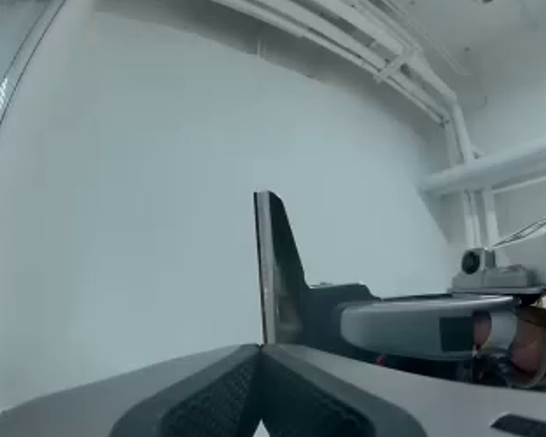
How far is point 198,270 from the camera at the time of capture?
1.20 meters

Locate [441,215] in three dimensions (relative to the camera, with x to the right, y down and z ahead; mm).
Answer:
(1707, -23, 2419)

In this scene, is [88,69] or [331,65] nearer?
[88,69]

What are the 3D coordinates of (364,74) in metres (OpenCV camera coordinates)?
(0.876, -1.368, 2.249)

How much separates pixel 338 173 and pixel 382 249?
642 millimetres

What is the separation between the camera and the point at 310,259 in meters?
1.52

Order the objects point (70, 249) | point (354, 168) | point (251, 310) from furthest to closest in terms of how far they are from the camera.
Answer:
point (354, 168), point (251, 310), point (70, 249)

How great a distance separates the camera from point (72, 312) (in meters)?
0.89

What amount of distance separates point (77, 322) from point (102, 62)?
1290 mm

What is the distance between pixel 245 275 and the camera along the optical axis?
130.4 cm

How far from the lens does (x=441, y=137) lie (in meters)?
2.44

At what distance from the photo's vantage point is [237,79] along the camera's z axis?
4.981 ft

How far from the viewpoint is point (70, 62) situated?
1.04m

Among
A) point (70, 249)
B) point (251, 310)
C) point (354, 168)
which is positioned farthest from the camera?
point (354, 168)

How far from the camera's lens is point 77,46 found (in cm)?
106.6

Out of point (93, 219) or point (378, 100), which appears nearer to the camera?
point (93, 219)

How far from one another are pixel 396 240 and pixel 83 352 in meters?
2.08

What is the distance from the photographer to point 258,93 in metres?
1.57

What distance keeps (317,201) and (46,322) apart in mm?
1523

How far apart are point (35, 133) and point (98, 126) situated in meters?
0.29

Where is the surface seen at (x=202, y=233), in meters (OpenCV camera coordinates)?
(-0.340, 0.072, 1.236)

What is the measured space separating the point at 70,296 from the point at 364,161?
2.01 metres

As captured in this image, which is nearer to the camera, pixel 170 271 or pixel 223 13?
pixel 170 271
